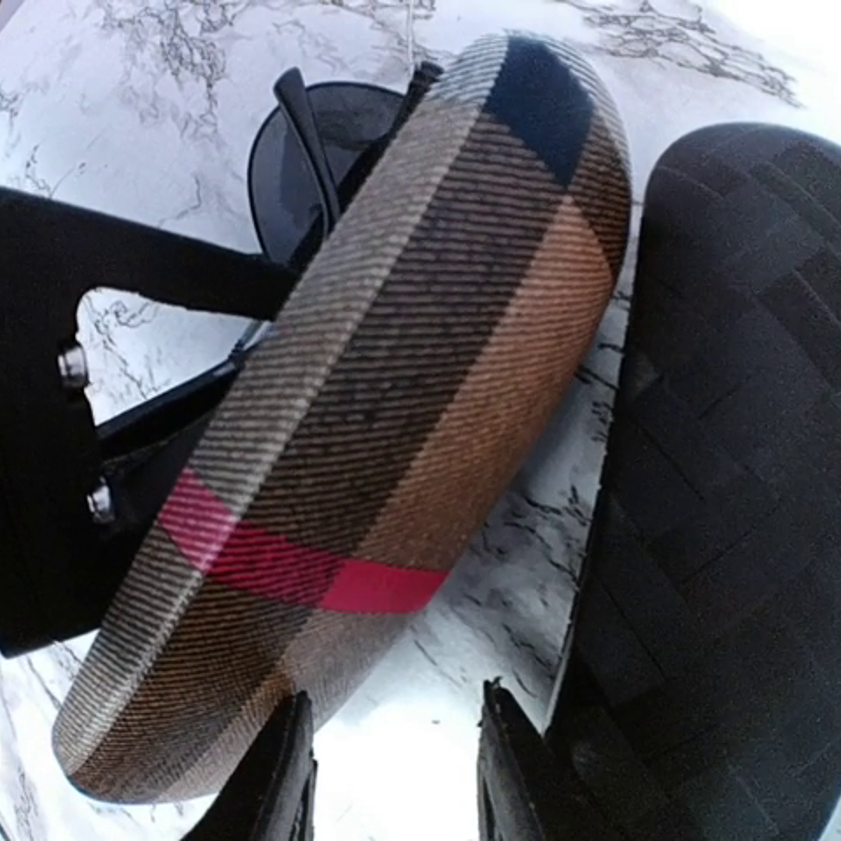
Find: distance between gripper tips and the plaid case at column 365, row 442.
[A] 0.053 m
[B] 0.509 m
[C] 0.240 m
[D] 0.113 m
A
